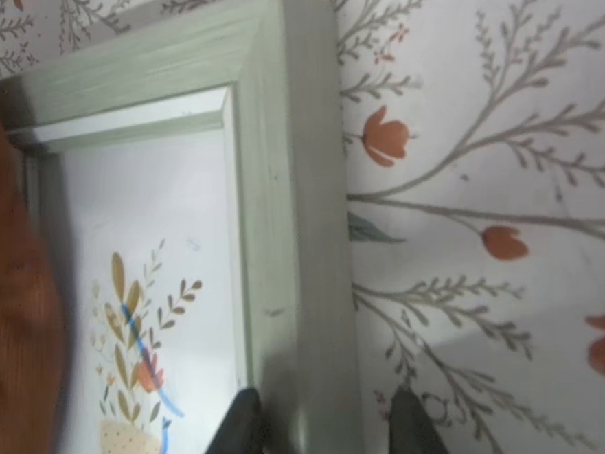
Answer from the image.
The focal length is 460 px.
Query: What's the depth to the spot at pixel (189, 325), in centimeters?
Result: Around 13.2 cm.
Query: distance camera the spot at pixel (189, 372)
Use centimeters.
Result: Close to 13.4 cm.
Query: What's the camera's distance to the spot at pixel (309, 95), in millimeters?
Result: About 95 mm.
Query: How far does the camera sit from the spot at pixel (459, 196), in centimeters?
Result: That's 9.2 cm.
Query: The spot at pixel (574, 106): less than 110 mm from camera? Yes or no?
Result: Yes.
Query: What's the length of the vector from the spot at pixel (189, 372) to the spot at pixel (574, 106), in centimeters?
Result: Roughly 11.2 cm.
